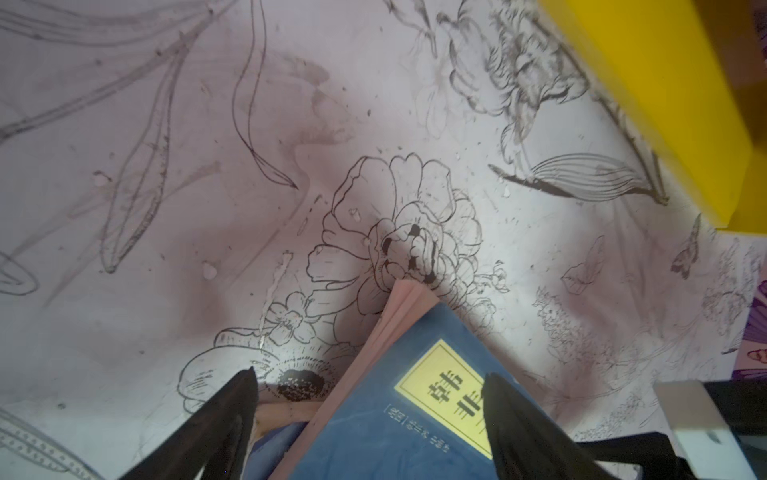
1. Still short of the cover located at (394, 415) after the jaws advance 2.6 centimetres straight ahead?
no
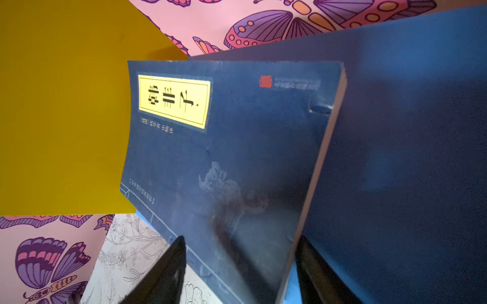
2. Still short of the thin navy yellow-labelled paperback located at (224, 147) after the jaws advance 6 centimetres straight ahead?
no
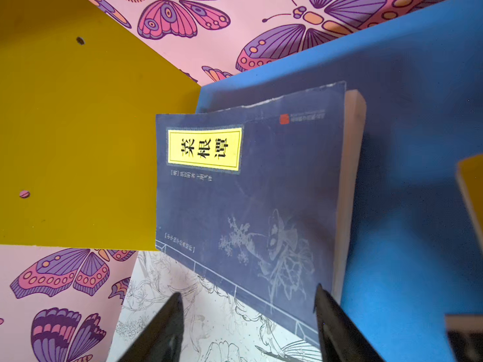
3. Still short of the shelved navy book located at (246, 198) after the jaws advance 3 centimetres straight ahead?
yes
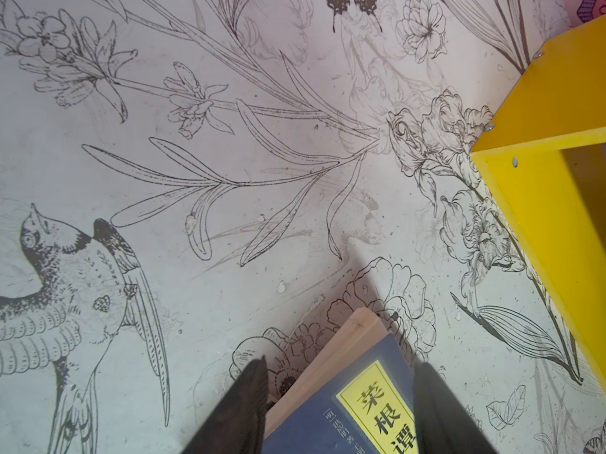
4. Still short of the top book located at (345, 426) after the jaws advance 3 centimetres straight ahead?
yes
